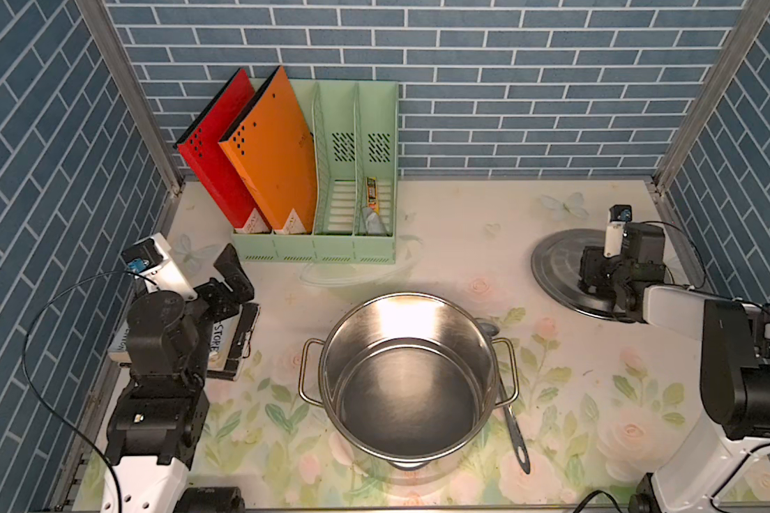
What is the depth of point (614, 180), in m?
1.261
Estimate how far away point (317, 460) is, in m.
0.828
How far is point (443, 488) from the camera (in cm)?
80.4
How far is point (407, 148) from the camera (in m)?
1.200
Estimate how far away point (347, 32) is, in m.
0.975
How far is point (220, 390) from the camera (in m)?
0.901
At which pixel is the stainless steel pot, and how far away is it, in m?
(408, 380), 0.926 m
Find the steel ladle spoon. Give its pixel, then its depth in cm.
(519, 447), 84.0 cm
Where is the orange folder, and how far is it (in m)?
(272, 141), 0.917 m
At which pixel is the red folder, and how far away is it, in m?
(201, 152), 0.888 m
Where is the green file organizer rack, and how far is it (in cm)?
(356, 194), 116.1 cm
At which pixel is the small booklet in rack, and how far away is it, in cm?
(374, 224), 111.9 cm
